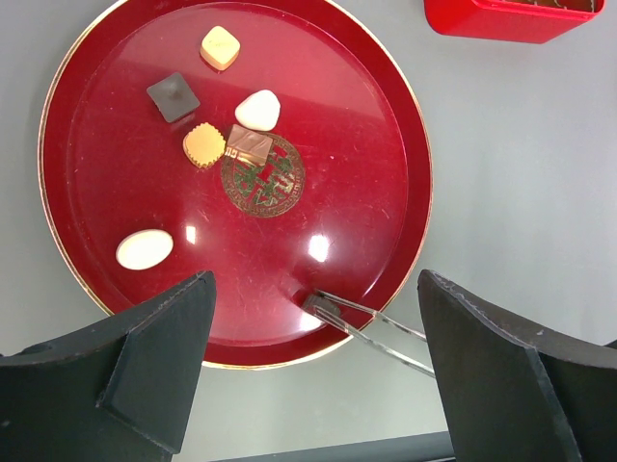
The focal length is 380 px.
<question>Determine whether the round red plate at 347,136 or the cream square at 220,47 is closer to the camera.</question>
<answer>The cream square.</answer>
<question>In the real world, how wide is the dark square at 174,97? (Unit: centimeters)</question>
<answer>2.7 cm.</answer>
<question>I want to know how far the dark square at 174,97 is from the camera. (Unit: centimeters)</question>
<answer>26.5 cm.</answer>
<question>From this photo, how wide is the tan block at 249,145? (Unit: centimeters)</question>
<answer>3.3 cm.</answer>
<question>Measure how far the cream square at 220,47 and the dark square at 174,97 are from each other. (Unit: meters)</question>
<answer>0.055 m.</answer>
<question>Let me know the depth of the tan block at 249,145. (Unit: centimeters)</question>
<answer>29.8 cm.</answer>
